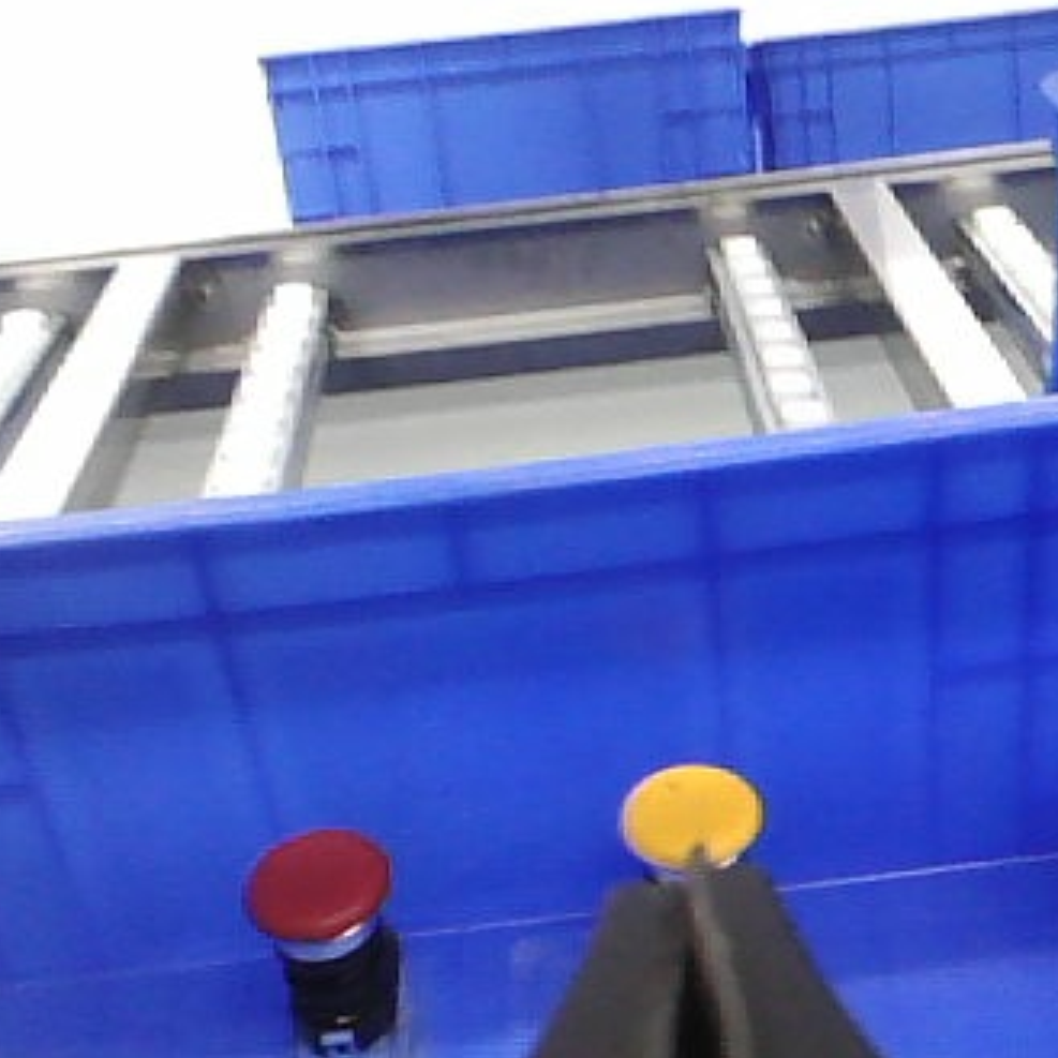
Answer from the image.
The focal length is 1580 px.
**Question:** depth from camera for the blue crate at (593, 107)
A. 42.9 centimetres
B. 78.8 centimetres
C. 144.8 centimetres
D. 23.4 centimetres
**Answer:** C.

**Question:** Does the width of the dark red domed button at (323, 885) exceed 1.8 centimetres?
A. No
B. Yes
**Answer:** B.

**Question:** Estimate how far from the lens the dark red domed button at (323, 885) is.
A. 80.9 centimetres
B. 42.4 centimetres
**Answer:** B.

